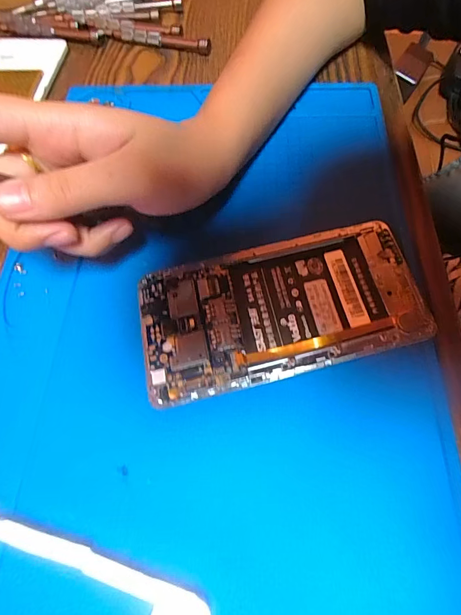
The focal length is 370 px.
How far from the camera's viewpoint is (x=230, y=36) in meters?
0.29

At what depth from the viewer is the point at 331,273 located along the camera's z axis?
19.5 centimetres

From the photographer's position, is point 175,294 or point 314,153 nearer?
point 175,294

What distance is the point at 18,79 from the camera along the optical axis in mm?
285

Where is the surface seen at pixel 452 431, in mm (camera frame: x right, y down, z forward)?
(101, 55, 169)

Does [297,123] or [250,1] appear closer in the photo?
[297,123]

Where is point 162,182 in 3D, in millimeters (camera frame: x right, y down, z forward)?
(-29, -54, 157)

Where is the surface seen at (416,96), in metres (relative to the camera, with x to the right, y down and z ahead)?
(0.356, -0.405, 0.641)

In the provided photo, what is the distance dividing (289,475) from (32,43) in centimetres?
36.4

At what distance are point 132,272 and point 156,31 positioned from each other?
219 millimetres

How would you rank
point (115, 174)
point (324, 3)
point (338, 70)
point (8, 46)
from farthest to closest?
point (8, 46) > point (338, 70) > point (324, 3) > point (115, 174)

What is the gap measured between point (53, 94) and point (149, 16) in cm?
10.8

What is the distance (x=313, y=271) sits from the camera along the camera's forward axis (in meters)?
0.20

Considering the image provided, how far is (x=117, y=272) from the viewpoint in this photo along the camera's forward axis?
21.3 centimetres

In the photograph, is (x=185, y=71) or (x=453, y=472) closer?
(x=453, y=472)

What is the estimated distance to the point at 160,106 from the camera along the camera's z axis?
0.891ft

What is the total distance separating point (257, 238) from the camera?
216 millimetres

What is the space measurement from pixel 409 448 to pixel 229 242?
0.453 feet

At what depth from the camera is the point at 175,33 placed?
0.28 m

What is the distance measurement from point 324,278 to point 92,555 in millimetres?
152

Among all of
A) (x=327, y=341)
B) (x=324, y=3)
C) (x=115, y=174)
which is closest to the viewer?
(x=115, y=174)

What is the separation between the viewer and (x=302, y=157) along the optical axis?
9.32 inches

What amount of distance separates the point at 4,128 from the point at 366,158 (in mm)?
203
